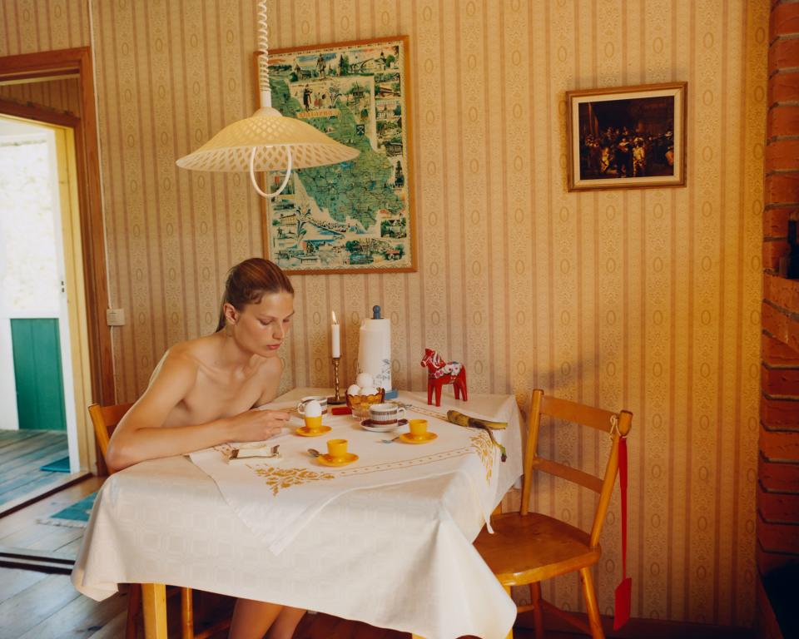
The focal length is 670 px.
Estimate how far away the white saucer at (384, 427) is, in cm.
194.3
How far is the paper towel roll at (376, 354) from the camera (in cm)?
233.8
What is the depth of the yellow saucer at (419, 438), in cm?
181.5
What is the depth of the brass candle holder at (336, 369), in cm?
237.1
